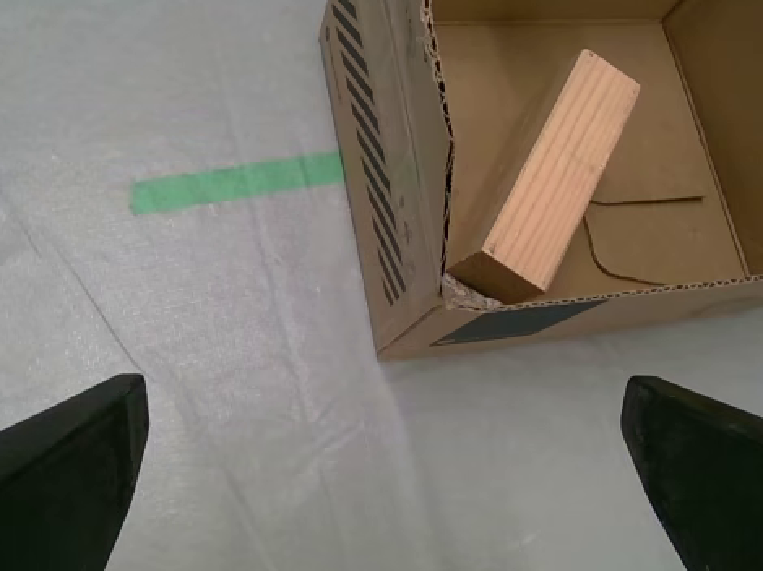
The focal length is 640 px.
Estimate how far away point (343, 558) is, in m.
0.29
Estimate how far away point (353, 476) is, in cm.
30.4
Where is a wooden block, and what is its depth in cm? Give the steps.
Location: (556, 154)
Opposite edges: (488, 296), (601, 59)
Size in pixels = sqrt((601 - 488)^2 + (296 - 59)^2) = 263 px
True size ≈ 12.8 cm
Distance from the camera = focal length * true size / size in pixels = 640 * 12.8 / 263 = 31.1 cm
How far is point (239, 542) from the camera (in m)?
0.29
